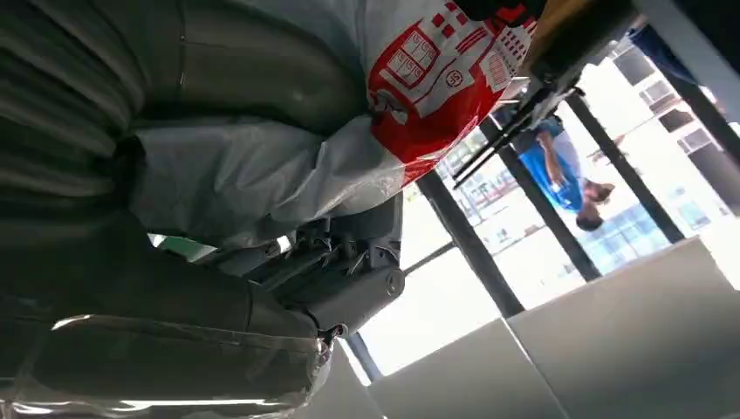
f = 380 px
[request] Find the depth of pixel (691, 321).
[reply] 208.5 centimeters.
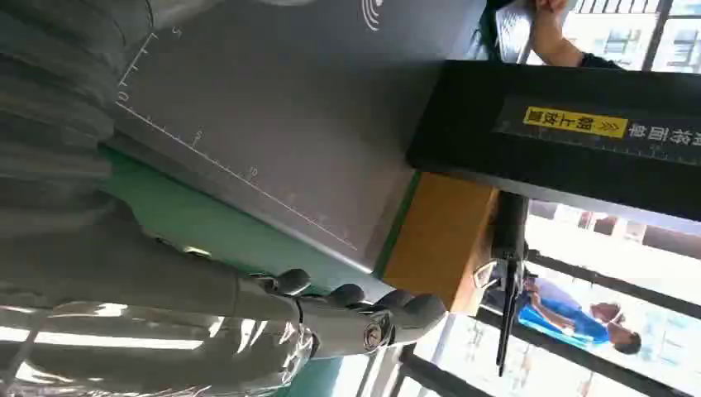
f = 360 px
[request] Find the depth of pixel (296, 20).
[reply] 24.5 centimeters.
